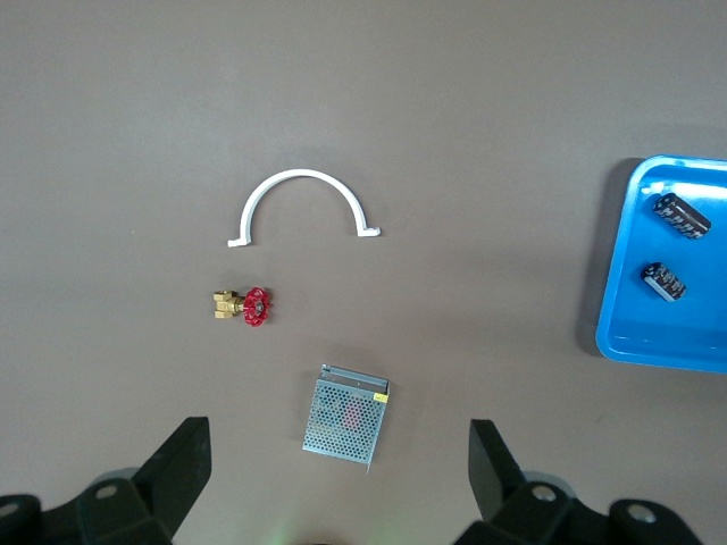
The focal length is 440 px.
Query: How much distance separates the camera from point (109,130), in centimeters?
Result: Maybe 57.6 centimeters.
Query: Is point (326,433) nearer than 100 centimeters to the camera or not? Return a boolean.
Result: True
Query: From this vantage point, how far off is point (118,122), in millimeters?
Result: About 574 millimeters from the camera.
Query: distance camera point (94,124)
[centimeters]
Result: It's about 57.5 centimeters away.
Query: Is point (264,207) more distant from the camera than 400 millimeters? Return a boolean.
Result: True
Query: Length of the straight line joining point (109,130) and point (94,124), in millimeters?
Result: 21 millimeters
